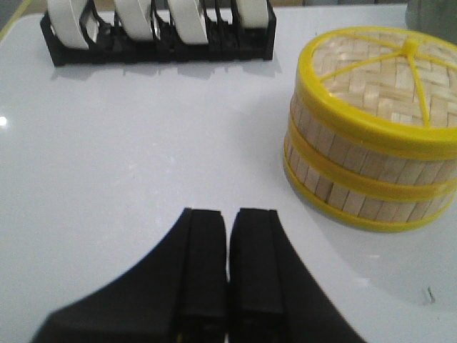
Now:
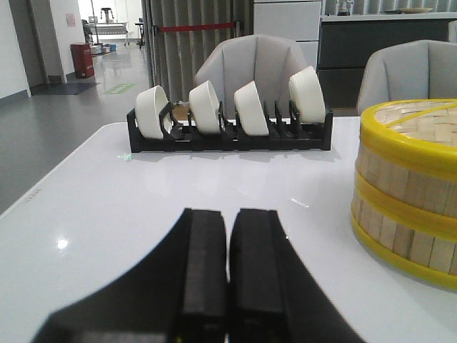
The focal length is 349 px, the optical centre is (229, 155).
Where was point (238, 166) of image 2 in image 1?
[176, 84]
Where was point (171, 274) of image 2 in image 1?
on the gripper
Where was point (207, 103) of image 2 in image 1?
[135, 6]
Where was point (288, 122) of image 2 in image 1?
[229, 22]
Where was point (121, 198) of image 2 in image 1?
[50, 134]
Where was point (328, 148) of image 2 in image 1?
[270, 58]
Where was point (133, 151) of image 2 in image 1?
[55, 64]
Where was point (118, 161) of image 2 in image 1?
[41, 79]
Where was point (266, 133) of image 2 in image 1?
[205, 41]
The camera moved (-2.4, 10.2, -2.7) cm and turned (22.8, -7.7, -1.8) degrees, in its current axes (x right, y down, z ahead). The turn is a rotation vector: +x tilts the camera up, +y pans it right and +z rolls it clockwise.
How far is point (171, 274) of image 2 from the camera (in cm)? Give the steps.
In image 1: it moves with the camera, so can't triangulate
Depth by eye ≈ 8.4 cm
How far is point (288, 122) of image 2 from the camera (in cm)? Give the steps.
In image 1: (229, 22)
Lens distortion: small
With the camera's turn undone = (229, 22) rotated by (-22.8, 7.7, 1.8) degrees = (277, 167)
Parallax in y = 167 − 122 = 45 px
Pixels from centre = 167 − 155 = 12 px
Depth = (focal length × move down − pixels from centre × move ahead) / parallax = (349 × 10.2 − 12 × (-2.7)) / 45 = (3559.8 − (-32.4)) / 45 = 3592.2 / 45 = 79.8 cm
